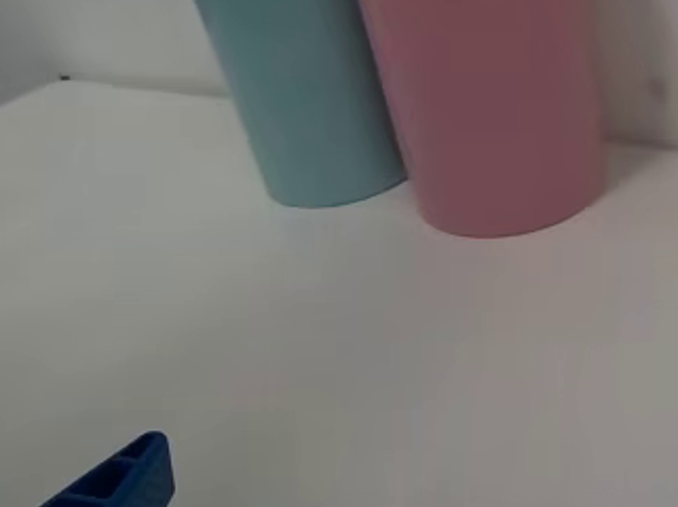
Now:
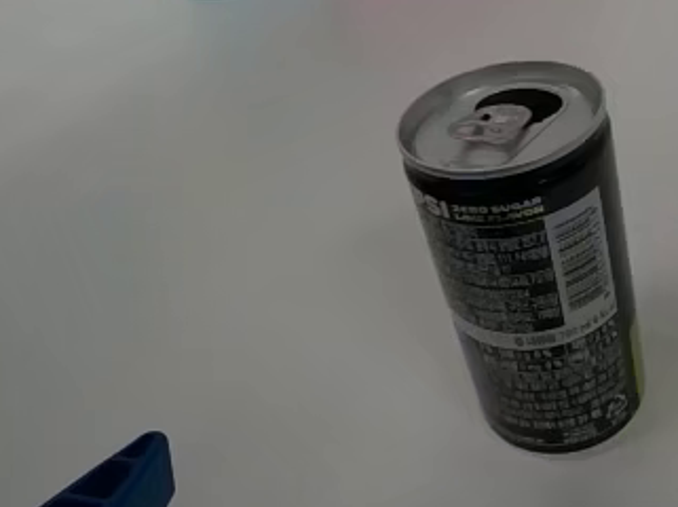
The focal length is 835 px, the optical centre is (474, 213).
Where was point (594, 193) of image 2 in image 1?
out of view
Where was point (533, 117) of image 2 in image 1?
out of view
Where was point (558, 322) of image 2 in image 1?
out of view
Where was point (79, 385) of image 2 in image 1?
out of view
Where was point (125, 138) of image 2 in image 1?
[194, 395]
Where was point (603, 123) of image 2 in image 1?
out of view
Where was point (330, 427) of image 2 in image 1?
out of view
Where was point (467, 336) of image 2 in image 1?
out of view
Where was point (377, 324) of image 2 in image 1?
out of view
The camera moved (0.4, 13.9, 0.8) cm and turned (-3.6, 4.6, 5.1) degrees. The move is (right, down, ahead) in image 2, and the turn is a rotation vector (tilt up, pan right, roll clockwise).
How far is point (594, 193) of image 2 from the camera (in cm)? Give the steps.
Match in image 1: out of view, so can't triangulate
Depth ≈ 19.5 cm
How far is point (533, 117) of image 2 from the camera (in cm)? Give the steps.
Match in image 1: out of view, so can't triangulate
Depth ≈ 20.2 cm
